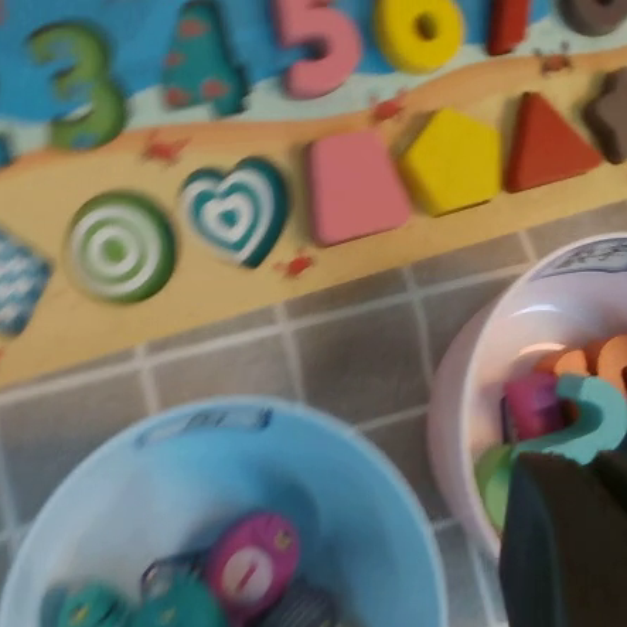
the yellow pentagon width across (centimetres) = 3.3
